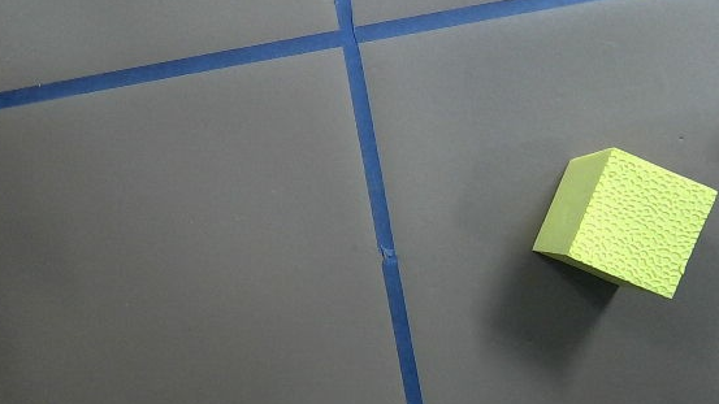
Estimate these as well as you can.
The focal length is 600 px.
the yellow-green block at (624, 218) camera distance (cm) ... 31.1
the yellow-green block at (624, 218) physical width (cm) ... 8.0
